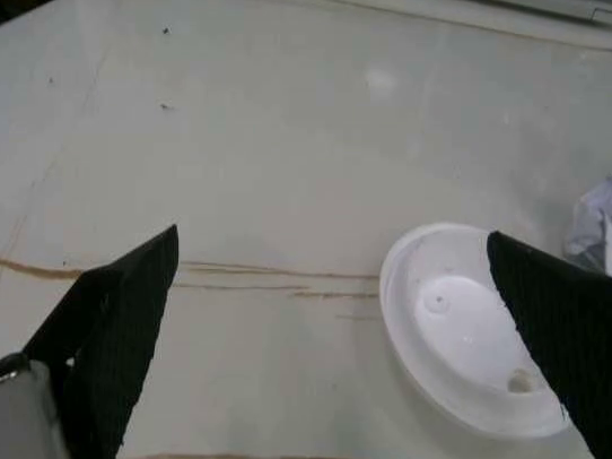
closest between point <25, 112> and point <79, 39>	point <25, 112>
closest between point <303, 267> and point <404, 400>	point <404, 400>
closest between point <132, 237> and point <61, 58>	point <132, 237>
